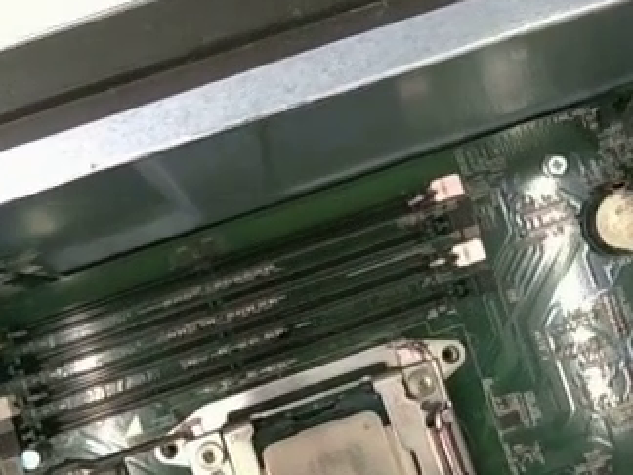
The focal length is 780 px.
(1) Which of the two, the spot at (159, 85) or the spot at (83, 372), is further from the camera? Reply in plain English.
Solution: Comparing how far the spot at (159, 85) and the spot at (83, 372) are from the camera, the farther is the spot at (83, 372).
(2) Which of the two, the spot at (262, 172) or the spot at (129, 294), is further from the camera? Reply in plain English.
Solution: Comparing how far the spot at (262, 172) and the spot at (129, 294) are from the camera, the farther is the spot at (129, 294).
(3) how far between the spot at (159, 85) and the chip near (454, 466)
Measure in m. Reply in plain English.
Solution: The distance separating the spot at (159, 85) and the chip near (454, 466) is roughly 0.176 metres.
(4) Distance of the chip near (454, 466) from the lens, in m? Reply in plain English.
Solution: The chip near (454, 466) has a depth from the camera of 0.237 metres.
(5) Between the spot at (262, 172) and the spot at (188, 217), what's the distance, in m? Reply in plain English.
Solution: The distance separating the spot at (262, 172) and the spot at (188, 217) is roughly 0.043 metres.
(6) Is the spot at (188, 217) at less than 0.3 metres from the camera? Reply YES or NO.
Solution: YES
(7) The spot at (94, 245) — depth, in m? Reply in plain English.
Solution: Seen from the camera, the spot at (94, 245) lies at a depth of 0.230 metres.
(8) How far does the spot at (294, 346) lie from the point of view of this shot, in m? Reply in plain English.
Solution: Relative to the camera, the spot at (294, 346) sits at a depth of 0.243 metres.
